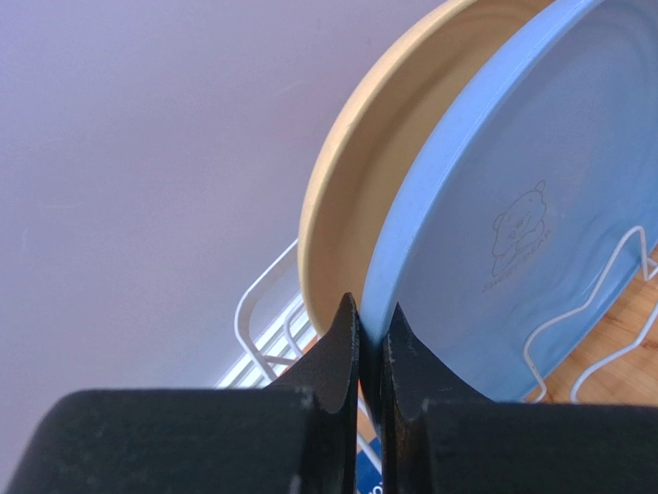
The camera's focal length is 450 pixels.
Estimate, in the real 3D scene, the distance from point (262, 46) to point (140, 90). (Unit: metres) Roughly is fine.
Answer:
My estimate is 0.08m.
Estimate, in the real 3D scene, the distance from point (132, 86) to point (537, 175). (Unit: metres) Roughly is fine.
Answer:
My estimate is 0.22m.
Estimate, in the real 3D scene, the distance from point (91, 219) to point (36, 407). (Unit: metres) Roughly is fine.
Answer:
My estimate is 0.15m.
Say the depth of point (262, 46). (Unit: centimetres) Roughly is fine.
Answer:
I'd say 28cm.
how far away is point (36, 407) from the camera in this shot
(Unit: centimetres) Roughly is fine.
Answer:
I'd say 33cm.
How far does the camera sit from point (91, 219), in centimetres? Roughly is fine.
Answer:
It's about 28cm away.
